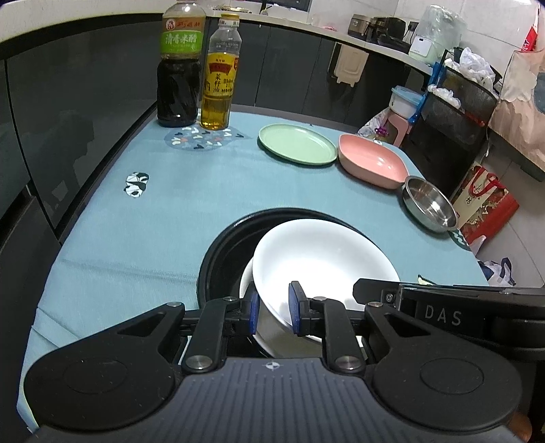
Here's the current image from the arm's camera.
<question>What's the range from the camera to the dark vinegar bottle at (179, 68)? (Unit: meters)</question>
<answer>0.337 meters</answer>
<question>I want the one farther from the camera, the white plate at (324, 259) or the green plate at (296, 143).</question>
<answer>the green plate</answer>
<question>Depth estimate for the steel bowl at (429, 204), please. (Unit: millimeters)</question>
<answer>399 millimeters</answer>
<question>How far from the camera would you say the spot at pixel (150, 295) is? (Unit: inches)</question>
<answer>7.8 inches</answer>
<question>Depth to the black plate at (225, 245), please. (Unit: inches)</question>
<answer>7.8 inches</answer>
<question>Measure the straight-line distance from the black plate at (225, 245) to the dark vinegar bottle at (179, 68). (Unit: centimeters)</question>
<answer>32.8 centimeters</answer>
